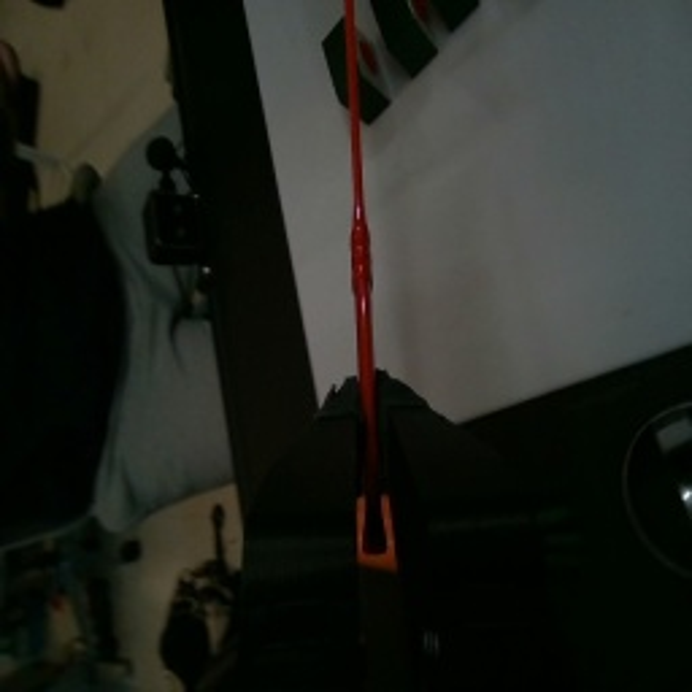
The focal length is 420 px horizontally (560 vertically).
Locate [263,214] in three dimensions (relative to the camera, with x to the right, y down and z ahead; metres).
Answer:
(-0.070, -0.082, 0.349)

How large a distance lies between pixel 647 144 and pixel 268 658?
0.215 m

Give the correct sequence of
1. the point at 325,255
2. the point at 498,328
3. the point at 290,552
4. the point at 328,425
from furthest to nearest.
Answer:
the point at 325,255 > the point at 498,328 > the point at 328,425 > the point at 290,552

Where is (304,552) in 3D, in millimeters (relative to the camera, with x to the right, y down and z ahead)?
(-8, 26, 71)

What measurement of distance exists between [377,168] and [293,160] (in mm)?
81

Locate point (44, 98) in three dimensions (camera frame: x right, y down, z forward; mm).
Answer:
(-1518, -928, 2089)

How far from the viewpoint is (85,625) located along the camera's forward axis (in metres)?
1.654

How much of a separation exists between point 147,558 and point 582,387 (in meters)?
1.645

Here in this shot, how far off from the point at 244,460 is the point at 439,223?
0.228 metres

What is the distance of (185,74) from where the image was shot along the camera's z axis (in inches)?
16.27

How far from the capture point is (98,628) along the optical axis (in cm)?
164.6

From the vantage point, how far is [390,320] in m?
0.273

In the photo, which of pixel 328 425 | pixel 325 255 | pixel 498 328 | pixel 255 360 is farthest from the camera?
pixel 255 360

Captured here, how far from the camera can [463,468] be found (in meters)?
0.083

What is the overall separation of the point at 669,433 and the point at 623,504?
31 millimetres

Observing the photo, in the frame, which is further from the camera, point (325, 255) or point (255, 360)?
point (255, 360)

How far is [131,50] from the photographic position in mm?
1560

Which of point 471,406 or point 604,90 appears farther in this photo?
point 471,406

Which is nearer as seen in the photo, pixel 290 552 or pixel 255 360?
pixel 290 552

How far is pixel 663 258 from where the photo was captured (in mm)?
183

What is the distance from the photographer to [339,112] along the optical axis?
29.5 centimetres

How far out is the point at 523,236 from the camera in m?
0.220

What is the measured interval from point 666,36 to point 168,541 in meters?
1.568
